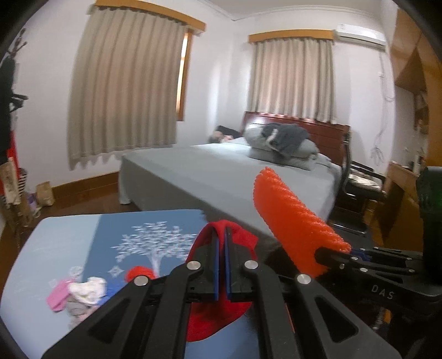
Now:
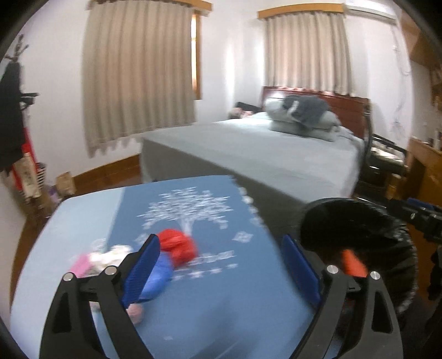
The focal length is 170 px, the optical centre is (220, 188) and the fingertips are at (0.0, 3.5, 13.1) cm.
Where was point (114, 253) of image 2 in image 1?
[90, 284]
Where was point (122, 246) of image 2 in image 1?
[98, 278]
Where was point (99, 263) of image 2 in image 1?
[77, 293]
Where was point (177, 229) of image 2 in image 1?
[147, 266]
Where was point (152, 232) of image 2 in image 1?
[124, 266]
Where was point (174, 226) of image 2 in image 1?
[144, 262]
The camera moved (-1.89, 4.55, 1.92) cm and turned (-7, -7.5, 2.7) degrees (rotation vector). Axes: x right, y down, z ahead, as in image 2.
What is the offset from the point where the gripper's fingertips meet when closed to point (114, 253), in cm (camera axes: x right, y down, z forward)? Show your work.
Match in image 1: (90, 284)
Lens distortion: too large to triangulate
Depth by eye ≈ 20.9 cm
Right of the camera ≈ -16.4 cm
Down from the camera ≈ 10.0 cm
From the fingertips = (right, down, depth) - fingertips = (-16.4, 10.0, 20.9) - (0.0, 3.5, 13.1) = (-16.4, 6.5, 7.8) cm
If I closed now, would that point be between the fingertips? no
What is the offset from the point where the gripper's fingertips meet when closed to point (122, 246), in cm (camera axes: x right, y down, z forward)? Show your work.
Match in image 1: (98, 278)
Lens distortion: too large to triangulate
Depth by eye ≈ 23.4 cm
Right of the camera ≈ -16.2 cm
Down from the camera ≈ 9.6 cm
From the fingertips = (right, down, depth) - fingertips = (-16.2, 9.6, 23.4) - (0.0, 3.5, 13.1) = (-16.2, 6.1, 10.3) cm
If I closed now, would that point be between the fingertips? no
